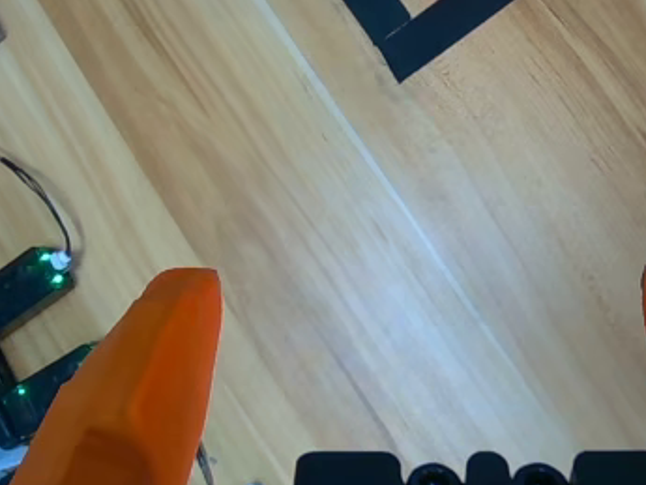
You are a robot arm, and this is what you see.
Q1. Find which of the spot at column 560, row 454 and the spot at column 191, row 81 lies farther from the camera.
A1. The spot at column 191, row 81

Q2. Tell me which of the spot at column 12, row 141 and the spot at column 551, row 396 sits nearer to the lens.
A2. The spot at column 551, row 396

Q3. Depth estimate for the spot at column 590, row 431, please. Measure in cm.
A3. 28.5 cm

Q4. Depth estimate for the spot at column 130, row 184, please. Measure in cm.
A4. 35.1 cm

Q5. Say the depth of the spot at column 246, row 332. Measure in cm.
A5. 33.2 cm

